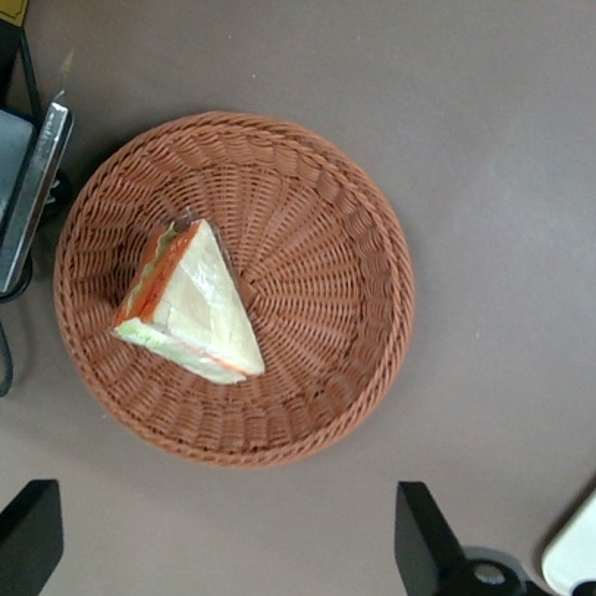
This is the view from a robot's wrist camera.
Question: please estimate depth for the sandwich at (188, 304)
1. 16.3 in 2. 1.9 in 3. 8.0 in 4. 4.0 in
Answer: 1

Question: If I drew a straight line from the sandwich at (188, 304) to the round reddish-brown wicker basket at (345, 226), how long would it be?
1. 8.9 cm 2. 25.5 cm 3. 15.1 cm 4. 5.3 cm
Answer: 3

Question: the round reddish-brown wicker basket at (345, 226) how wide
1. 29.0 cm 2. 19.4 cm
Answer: 1

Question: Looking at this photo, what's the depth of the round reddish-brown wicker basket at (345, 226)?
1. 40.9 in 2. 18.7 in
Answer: 2

